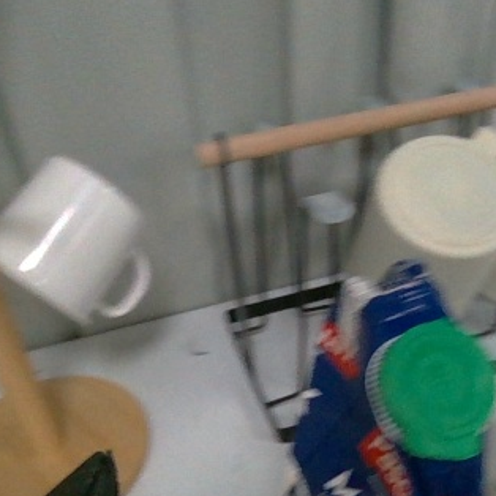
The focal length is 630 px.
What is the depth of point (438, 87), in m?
0.41
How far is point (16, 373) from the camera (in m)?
0.34
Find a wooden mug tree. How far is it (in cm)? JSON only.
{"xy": [46, 425], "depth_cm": 37.4}
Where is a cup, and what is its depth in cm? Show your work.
Position in the image: (65, 240)
Opposite edges: (42, 298), (115, 188)
Size in the image = √((115 - 42)² + (298 - 188)²) = 132 px
Actual size ≈ 6.6 cm
Distance = focal length × actual size / size in the image = 630 × 6.6 / 132 = 31.5 cm
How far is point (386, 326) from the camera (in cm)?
16.6
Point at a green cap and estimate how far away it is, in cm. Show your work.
Position in the image: (436, 375)
Opposite edges: (437, 321), (437, 458)
Size in the image = 458 - 321 = 137 px
Actual size ≈ 3.4 cm
Distance = focal length × actual size / size in the image = 630 × 3.4 / 137 = 15.6 cm
